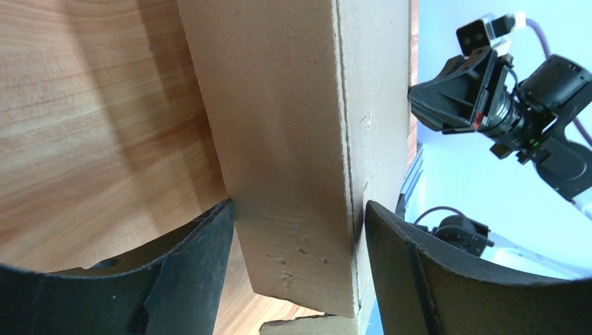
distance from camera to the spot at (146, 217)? 15.3 centimeters.
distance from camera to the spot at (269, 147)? 12.3 centimeters.
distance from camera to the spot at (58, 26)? 11.4 centimeters.
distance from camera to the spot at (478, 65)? 35.2 centimeters.
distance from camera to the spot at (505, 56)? 34.8 centimeters.
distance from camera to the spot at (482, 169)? 69.9 centimeters.
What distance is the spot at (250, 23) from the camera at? 10.3 centimeters.
